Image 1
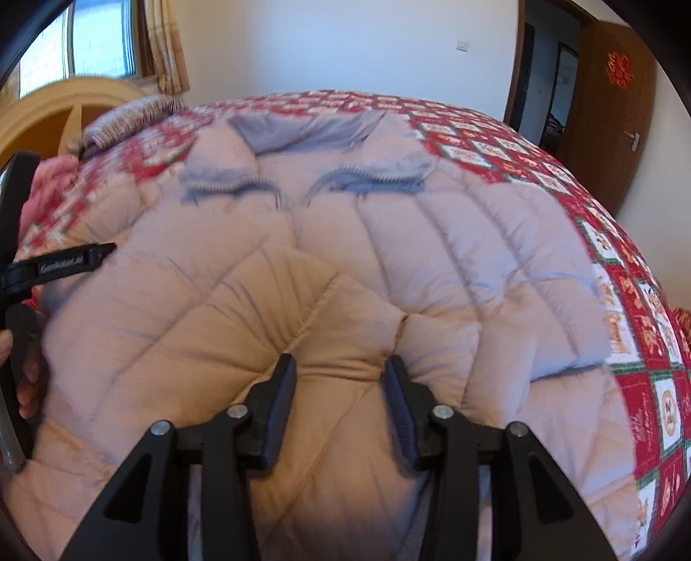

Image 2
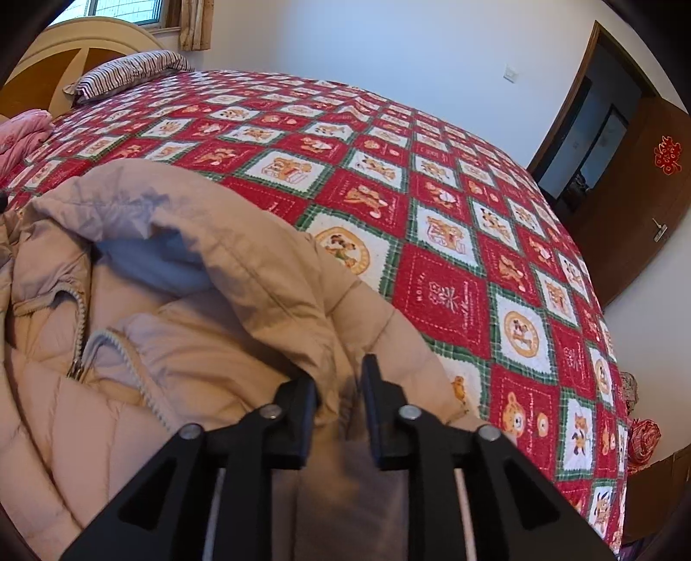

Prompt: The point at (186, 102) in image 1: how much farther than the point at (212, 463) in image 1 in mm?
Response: 1237 mm

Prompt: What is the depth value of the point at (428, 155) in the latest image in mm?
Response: 431 mm

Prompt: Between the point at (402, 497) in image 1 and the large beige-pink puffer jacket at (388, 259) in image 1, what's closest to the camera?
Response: the point at (402, 497) in image 1

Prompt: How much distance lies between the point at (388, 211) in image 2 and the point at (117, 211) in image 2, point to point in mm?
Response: 245 mm

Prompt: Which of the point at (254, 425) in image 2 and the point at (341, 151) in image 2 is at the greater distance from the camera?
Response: the point at (341, 151) in image 2

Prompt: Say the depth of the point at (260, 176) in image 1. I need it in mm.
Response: 226 mm

